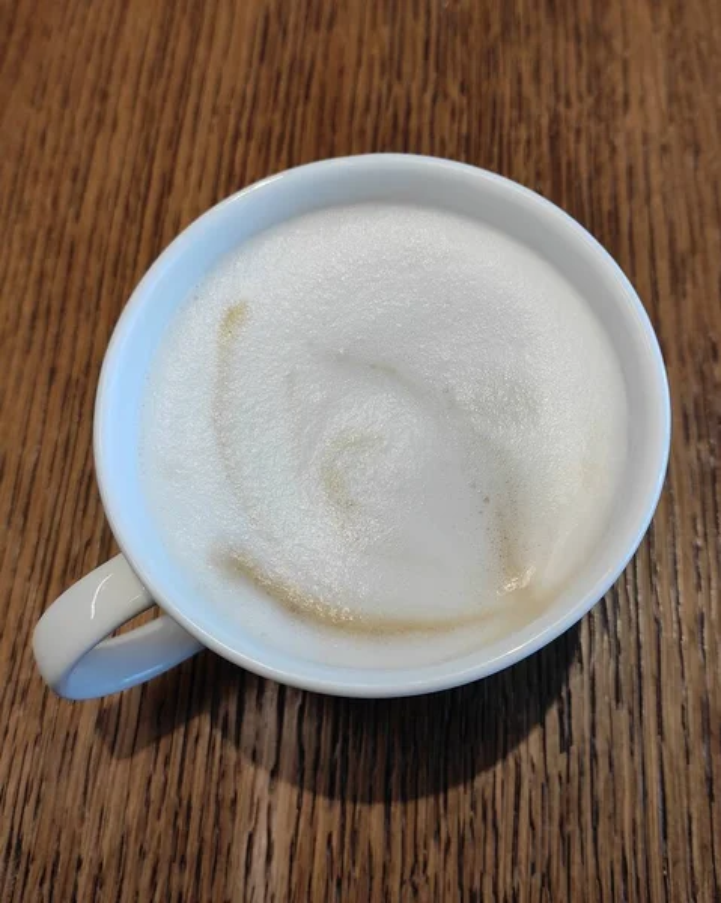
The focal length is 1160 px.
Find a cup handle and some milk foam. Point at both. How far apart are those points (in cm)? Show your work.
Cup handle: at (89, 629), depth ~ 20.0 cm
Milk foam: at (384, 431), depth ~ 22.7 cm
Difference in the image plane ~ 6.2 cm
Depth difference = 22.7 - 20.0 = 2.7 cm
Distance = sqrt(difference in the image plane**2 + depth difference**2) = sqrt(6.2**2 + 2.7**2) = 6.8 cm
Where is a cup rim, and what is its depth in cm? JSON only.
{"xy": [414, 673], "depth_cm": 19.6}
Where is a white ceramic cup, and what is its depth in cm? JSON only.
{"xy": [119, 404], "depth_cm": 21.7}
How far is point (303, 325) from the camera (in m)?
0.234
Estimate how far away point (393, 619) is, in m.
0.213
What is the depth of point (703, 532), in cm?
24.5
